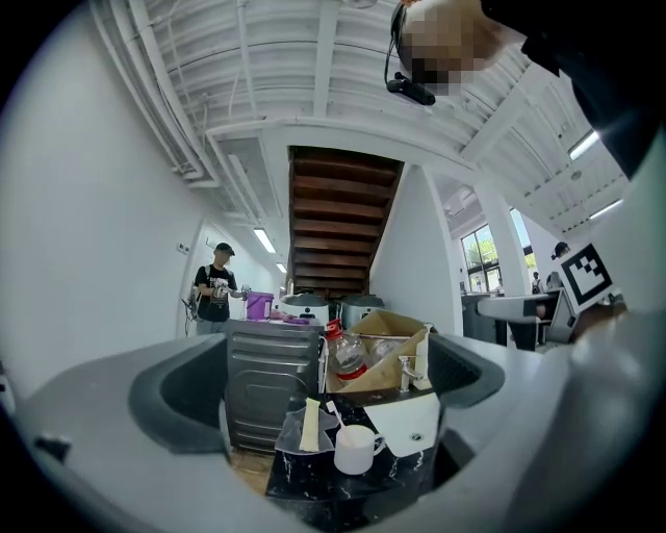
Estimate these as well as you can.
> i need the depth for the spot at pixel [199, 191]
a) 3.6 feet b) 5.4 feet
b
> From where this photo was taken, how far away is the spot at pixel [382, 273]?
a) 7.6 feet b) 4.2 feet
a
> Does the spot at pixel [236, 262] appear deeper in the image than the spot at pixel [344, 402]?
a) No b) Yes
b
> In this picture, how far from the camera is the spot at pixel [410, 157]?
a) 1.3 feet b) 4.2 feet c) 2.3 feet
b
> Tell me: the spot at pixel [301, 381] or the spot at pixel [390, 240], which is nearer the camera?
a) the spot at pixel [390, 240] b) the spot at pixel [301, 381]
b
